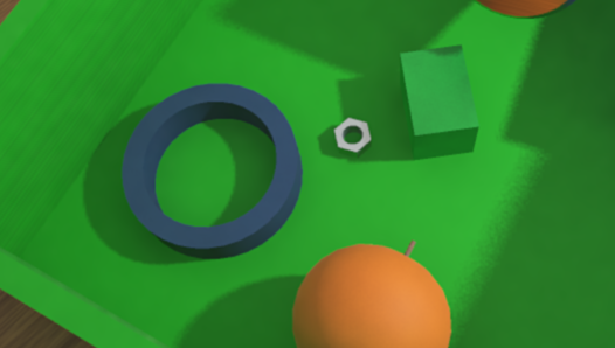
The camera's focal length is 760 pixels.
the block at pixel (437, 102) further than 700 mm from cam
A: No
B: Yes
A: No
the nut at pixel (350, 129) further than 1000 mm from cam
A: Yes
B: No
B: No
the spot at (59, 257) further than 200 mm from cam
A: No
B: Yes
B: Yes
